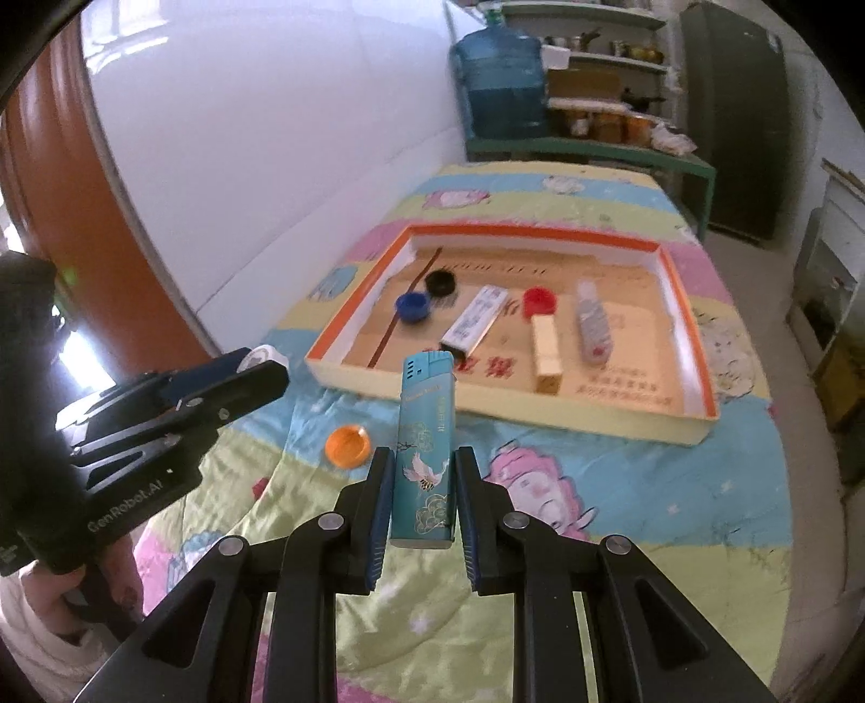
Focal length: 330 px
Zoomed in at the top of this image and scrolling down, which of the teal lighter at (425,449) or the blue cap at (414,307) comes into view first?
the blue cap
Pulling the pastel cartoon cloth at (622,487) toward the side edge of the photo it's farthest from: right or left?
left
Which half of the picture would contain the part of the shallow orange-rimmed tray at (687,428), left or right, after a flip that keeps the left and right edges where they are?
right
